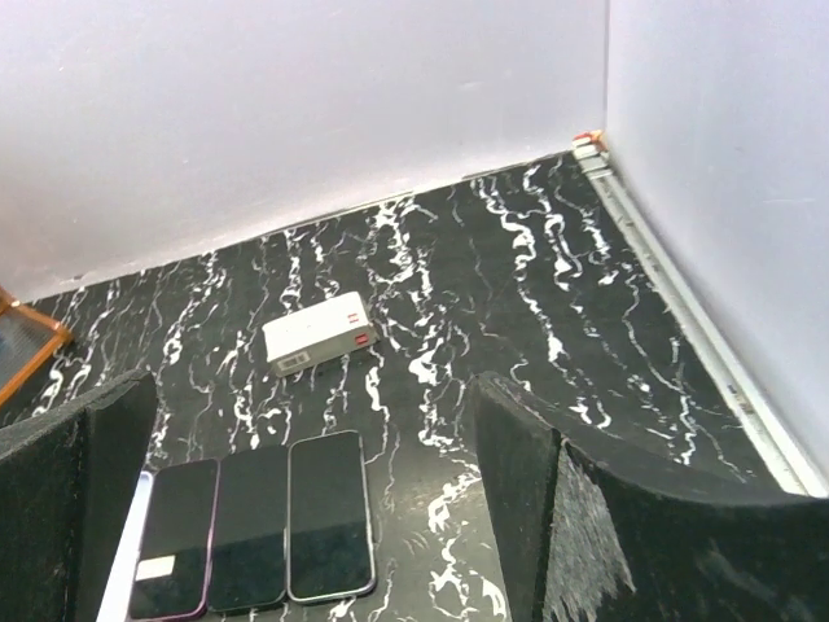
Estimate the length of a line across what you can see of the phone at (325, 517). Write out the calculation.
Real size ≈ 7.0 cm
Endpoints: (289, 521), (368, 513)
Apparent size = √((368 - 289)² + (521 - 513)²) = 79 px
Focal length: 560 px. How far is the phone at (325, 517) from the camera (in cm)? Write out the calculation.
Distance = focal length × real size / apparent size = 560 × 7.0 / 79 = 49.6 cm
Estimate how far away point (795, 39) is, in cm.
33.9
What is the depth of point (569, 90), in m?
0.685
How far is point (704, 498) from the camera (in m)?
0.062
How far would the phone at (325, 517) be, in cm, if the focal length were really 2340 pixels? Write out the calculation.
Distance = focal length × real size / apparent size = 2340 × 7.0 / 79 = 207.3 cm
